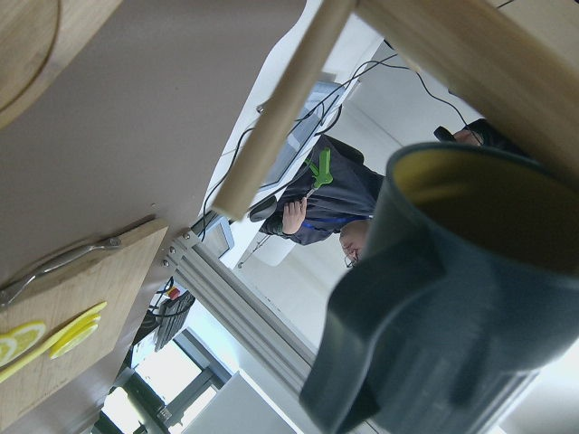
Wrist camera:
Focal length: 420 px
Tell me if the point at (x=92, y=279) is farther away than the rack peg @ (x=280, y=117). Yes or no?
Yes

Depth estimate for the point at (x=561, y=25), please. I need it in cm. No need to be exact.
74 cm

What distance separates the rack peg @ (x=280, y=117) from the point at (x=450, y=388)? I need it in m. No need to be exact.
0.09 m

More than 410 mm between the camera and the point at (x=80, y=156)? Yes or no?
No

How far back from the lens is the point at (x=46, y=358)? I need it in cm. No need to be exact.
48 cm

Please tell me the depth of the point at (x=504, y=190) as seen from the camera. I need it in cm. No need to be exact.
15 cm

